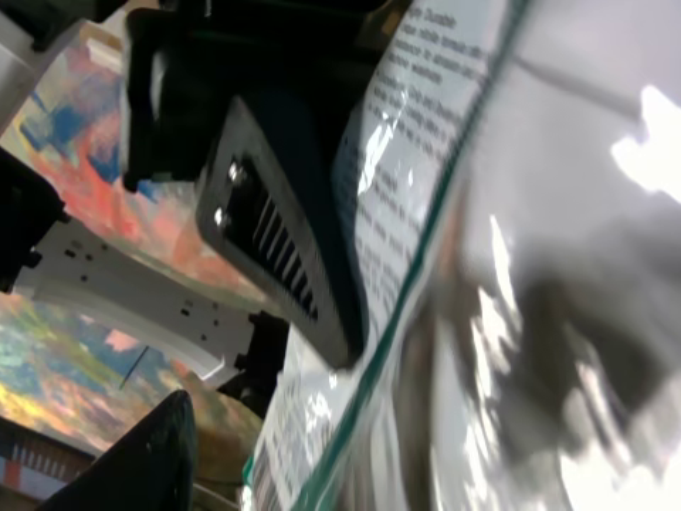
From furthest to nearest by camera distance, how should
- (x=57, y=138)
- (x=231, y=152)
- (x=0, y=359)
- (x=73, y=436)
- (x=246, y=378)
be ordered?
(x=73, y=436) > (x=0, y=359) > (x=57, y=138) > (x=246, y=378) > (x=231, y=152)

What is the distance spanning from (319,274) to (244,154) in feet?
0.14

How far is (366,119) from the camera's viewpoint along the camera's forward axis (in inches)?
4.67

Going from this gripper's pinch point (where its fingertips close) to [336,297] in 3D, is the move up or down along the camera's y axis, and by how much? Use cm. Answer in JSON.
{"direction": "up", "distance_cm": 2.4}

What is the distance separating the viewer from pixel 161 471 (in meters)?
0.07

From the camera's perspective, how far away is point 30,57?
19.9 centimetres

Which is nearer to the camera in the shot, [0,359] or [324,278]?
[324,278]

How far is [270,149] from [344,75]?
0.139 ft

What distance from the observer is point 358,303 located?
11.6cm

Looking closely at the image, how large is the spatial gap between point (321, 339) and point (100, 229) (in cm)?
111.2

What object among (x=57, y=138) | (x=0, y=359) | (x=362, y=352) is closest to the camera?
(x=362, y=352)

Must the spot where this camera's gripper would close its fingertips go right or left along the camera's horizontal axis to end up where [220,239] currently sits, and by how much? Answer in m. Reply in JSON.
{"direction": "left", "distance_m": 0.032}

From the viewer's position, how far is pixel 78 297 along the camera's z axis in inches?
13.92

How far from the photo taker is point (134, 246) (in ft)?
3.62

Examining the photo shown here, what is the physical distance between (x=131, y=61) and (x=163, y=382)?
4.866ft

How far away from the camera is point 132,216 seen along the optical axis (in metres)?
1.05

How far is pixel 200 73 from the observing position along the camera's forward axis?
0.12 metres

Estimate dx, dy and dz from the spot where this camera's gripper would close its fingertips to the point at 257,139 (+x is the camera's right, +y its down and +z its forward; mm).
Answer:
(-14, -66, 29)

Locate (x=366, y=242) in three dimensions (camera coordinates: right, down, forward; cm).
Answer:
(0.6, -0.3, 11.5)

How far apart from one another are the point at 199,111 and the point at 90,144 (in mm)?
977

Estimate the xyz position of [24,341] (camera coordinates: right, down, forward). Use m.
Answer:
(-0.973, 0.265, 1.336)

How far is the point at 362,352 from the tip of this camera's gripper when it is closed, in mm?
24

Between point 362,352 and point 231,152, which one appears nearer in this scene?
point 362,352

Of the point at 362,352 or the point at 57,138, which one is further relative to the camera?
the point at 57,138

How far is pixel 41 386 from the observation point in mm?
1431

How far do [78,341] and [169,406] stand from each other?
1.49m

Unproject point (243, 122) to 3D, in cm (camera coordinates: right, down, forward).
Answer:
(-2.7, -3.7, 12.5)
